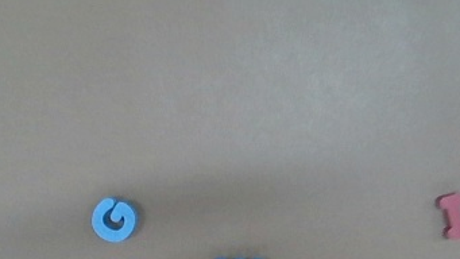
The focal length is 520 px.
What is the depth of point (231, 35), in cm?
36.2
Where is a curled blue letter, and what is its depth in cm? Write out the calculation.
Location: (113, 220)
Edge pixels: (92, 220), (136, 220)
Size in pixels = 136 - 92 = 44 px
Real size: about 3.2 cm
Depth = focal length * real size / size in pixels = 520 * 3.2 / 44 = 37.8 cm
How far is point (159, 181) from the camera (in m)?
0.378
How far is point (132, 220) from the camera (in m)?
0.378
